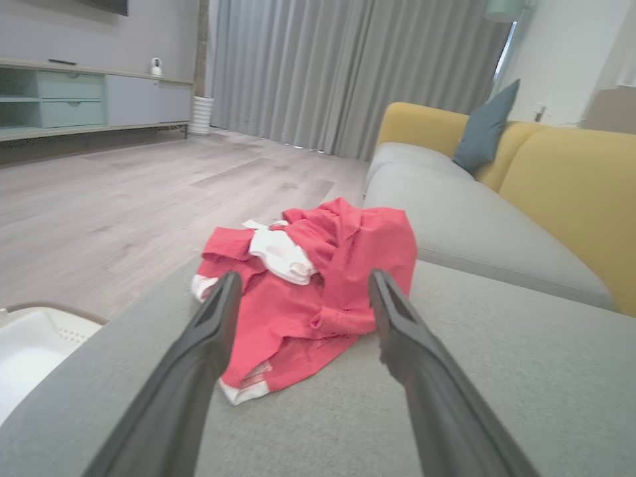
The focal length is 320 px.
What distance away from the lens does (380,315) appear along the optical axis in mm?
91

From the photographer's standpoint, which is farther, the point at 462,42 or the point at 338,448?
the point at 462,42

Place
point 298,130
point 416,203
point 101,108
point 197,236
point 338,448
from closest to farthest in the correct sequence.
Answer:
point 338,448 < point 416,203 < point 197,236 < point 101,108 < point 298,130

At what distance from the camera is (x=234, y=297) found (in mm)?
93

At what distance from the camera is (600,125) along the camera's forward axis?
59.37 inches

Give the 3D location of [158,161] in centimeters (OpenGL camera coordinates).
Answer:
(-107.2, 51.4, -213.0)

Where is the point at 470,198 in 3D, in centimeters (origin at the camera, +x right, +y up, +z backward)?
(52.9, 13.8, -114.9)

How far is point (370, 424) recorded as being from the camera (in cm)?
24.2

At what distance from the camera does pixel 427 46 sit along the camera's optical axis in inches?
131.48

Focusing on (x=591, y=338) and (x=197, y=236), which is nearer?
(x=591, y=338)

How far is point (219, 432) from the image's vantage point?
0.219 metres

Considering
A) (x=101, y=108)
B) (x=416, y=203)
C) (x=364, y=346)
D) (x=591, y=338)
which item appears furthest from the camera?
(x=101, y=108)

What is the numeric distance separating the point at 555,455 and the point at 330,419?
178 millimetres

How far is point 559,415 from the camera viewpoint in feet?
0.907

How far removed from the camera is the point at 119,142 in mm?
2422

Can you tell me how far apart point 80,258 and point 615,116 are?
2190 millimetres

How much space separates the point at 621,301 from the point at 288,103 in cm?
364.2

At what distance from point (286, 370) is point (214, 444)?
76 mm

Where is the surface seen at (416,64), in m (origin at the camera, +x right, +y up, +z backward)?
(1.007, 1.786, -3.412)

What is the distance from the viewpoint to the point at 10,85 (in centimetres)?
158.8

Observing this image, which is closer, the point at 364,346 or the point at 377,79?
the point at 364,346

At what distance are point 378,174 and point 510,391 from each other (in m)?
1.290

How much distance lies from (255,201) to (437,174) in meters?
0.935
